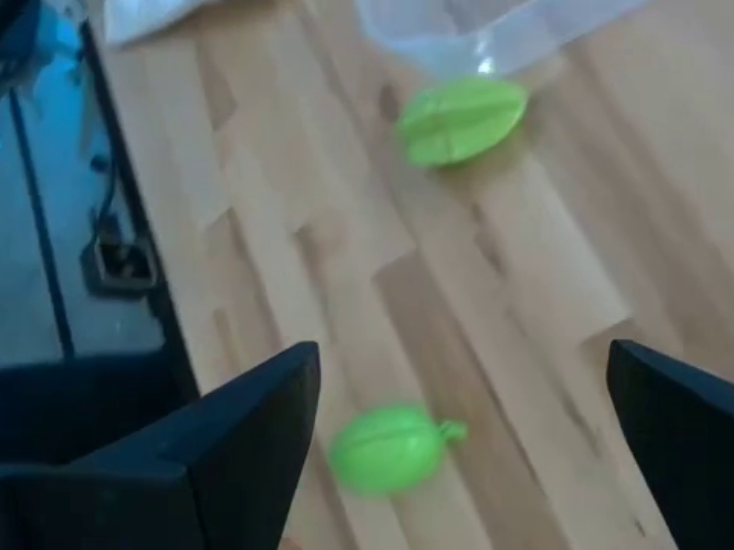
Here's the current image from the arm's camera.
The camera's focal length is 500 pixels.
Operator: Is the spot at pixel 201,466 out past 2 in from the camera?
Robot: Yes
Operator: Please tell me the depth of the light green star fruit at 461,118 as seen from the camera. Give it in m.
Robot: About 0.284 m
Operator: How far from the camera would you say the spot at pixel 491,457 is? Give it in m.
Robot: About 0.284 m
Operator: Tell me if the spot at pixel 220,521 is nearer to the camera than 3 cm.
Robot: No
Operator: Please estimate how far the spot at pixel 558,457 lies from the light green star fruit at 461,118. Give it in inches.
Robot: About 7.9 in
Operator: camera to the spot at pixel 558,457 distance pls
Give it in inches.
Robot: About 10.4 in
